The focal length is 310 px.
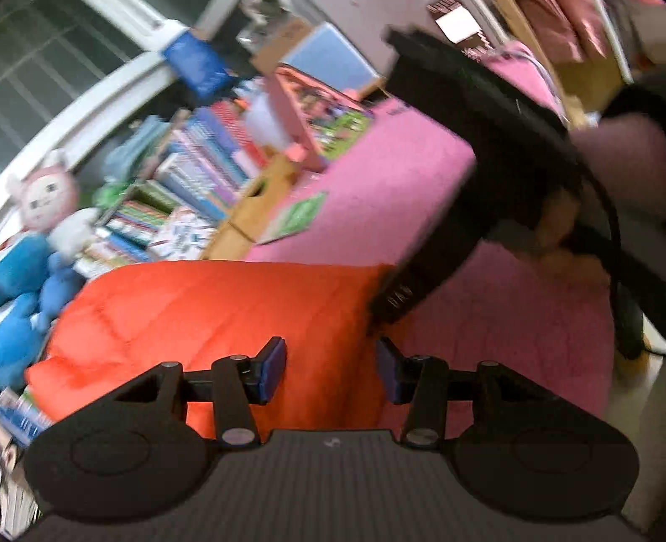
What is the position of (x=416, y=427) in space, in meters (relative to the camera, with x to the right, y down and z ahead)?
(0.019, 0.035, 0.062)

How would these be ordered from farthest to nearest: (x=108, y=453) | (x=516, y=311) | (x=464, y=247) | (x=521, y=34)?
(x=521, y=34) → (x=516, y=311) → (x=464, y=247) → (x=108, y=453)

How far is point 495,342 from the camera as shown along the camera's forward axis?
0.161 metres

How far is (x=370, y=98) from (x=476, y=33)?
32.8cm

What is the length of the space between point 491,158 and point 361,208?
30.8cm

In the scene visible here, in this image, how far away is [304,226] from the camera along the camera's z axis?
0.498 metres

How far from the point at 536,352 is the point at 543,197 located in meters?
0.082

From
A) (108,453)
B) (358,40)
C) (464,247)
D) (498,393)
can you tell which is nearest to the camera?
(108,453)

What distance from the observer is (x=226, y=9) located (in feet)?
1.915

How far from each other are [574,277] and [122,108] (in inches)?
37.83

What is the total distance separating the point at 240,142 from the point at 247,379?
2.359ft

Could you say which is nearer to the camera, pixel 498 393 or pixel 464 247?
pixel 498 393

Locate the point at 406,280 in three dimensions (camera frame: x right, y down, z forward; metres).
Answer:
(0.032, 0.004, 0.135)

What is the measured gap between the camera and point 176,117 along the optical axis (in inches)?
24.27

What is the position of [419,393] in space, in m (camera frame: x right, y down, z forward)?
(0.023, 0.032, 0.077)

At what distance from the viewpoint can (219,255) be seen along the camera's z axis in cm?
58.5

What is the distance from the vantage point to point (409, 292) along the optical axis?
13.9 centimetres

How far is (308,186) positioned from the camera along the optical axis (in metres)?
0.627

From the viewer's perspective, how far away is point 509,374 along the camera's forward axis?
3.14 inches

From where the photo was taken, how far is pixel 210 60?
1.968ft

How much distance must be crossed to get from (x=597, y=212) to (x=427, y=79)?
0.094m

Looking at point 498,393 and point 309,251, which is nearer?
point 498,393

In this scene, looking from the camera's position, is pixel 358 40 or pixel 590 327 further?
pixel 358 40
